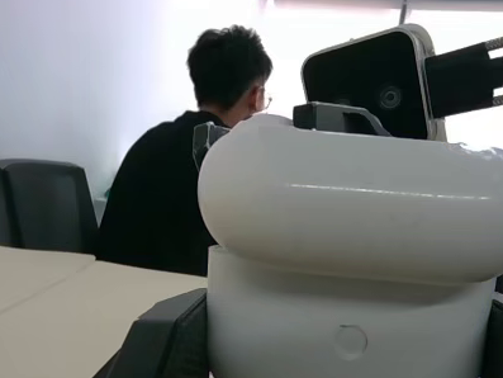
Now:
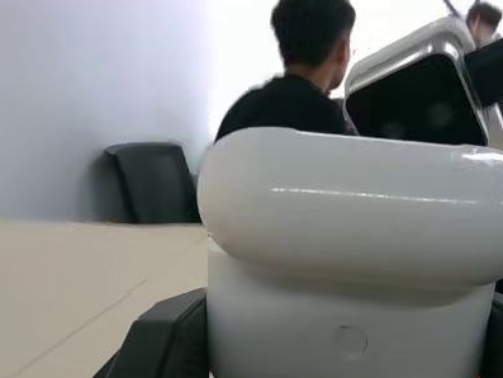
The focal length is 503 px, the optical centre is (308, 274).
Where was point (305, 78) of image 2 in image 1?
[219, 116]
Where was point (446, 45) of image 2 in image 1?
moved
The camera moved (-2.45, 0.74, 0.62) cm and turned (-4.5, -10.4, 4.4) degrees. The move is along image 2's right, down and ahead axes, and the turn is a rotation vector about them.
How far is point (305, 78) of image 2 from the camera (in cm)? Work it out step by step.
Same point in image 1: (219, 116)
Lens distortion: small
With the camera's turn undone = (219, 116) rotated by (4.5, 10.4, -4.4) degrees = (297, 79)
Parallax in x = 297 - 305 = -8 px, too small to triangulate
Depth ≈ 100.5 cm
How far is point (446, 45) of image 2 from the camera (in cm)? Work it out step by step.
Same point in image 1: it moved, so can't triangulate
Depth ≈ 16.4 cm
